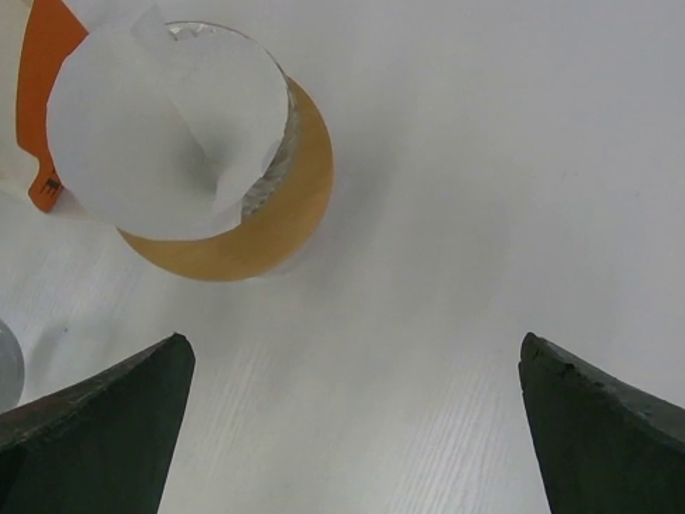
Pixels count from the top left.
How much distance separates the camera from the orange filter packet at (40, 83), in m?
0.351 m.
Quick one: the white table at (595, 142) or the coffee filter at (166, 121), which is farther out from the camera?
The white table.
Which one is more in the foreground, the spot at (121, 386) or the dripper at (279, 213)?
The spot at (121, 386).
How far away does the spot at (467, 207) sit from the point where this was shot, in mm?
427 mm.
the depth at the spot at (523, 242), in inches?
16.6 in.
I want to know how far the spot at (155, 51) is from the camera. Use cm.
23.8 cm.
